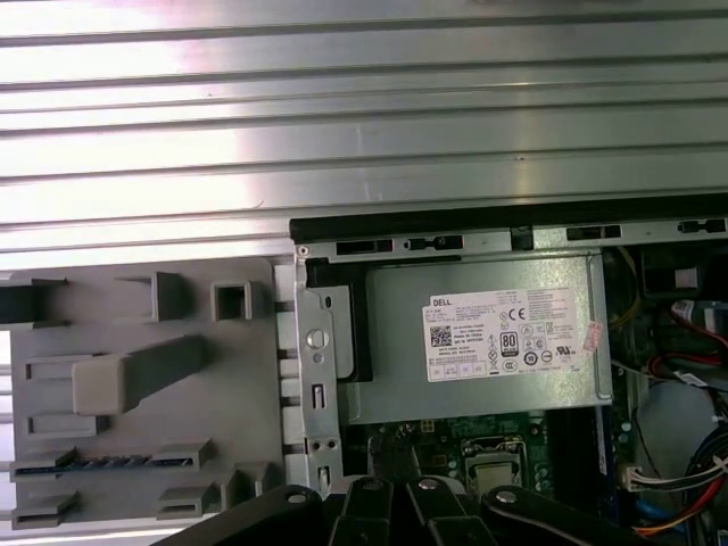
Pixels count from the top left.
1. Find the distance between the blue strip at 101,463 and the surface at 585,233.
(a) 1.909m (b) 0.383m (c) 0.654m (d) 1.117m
b
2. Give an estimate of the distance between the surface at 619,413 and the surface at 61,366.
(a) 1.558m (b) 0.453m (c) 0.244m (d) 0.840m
b
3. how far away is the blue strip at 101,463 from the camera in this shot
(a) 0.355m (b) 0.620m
a
